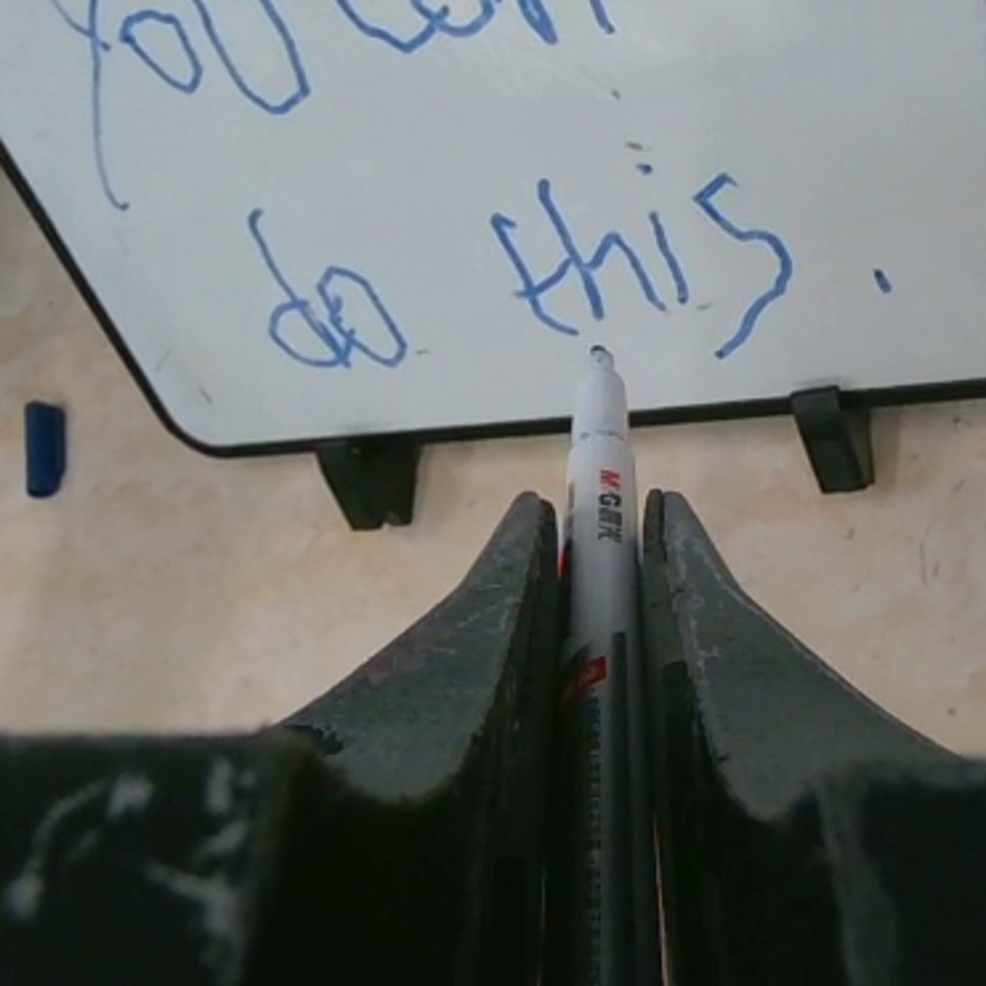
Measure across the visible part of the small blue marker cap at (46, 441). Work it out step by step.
Actual size ≈ 4.0 cm
Endpoints: (46, 402), (46, 498)
Apparent size = 498 − 402 = 96 px
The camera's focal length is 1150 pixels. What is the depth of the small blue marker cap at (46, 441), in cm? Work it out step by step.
Depth = focal length × actual size / apparent size = 1150 × 4.0 / 96 = 47.9 cm
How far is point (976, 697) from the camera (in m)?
0.288
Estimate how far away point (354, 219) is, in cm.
31.8
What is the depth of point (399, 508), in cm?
37.3
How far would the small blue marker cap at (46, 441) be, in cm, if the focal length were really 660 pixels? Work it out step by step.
Depth = focal length × actual size / apparent size = 660 × 4.0 / 96 = 27.5 cm
